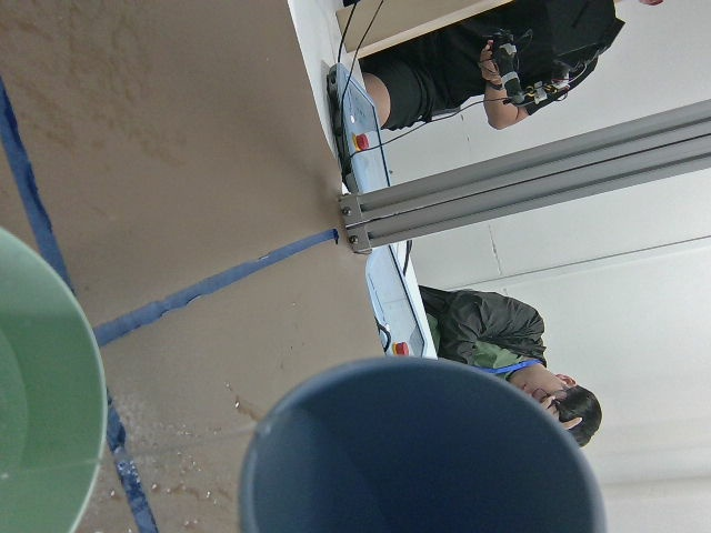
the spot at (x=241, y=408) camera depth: 0.336 m
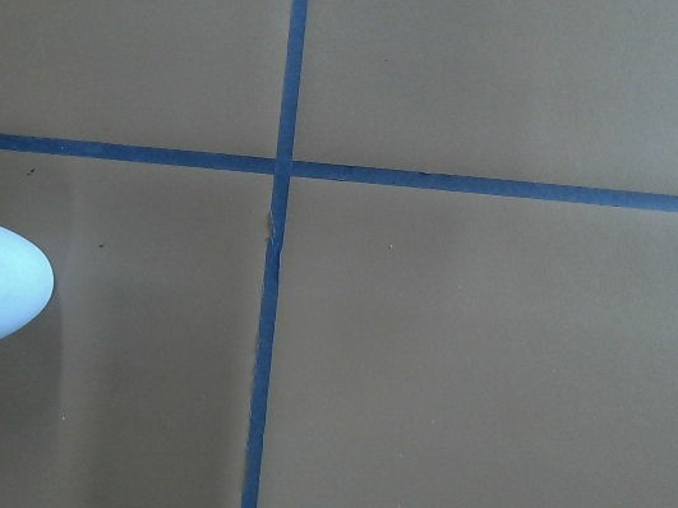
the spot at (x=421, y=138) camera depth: 0.375 m
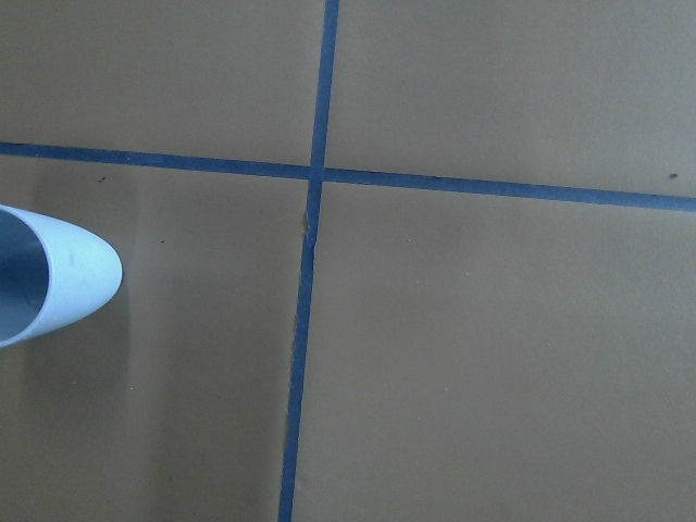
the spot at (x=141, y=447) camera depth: 0.375 m
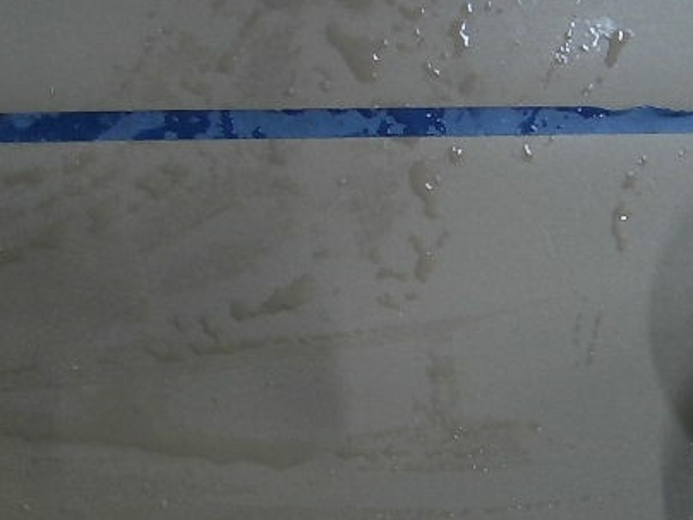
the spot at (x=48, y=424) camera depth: 0.264 m
